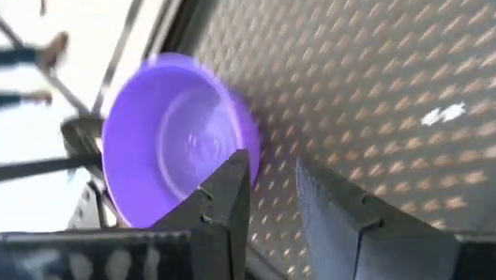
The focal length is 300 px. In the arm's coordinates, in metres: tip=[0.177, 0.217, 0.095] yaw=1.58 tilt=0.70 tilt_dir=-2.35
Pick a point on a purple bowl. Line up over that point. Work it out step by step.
Purple bowl: at (174, 133)
Going straight down, the gripper lands at: (339, 160)
Offset right in the picture ≈ -0.131 m
Offset up in the picture ≈ 0.020 m
Picture right, in the arm's axes = (cos(yaw), sin(yaw)) = (cos(1.58), sin(1.58)) = (-0.009, 1.000)
Picture up, in the arm's axes = (-sin(yaw), cos(yaw)) = (-1.000, -0.009)
Move = offset right · picture right + offset up · picture up = -0.131 · (-0.009, 1.000) + 0.020 · (-1.000, -0.009) = (-0.019, -0.131) m
Target = tip + move = (0.177, 0.217) + (-0.019, -0.131) = (0.158, 0.086) m
Distance to move = √((-0.019)² + (-0.131)²) = 0.132 m
Already lined up (within 0.02 m)? 0.132 ≥ 0.02, so no
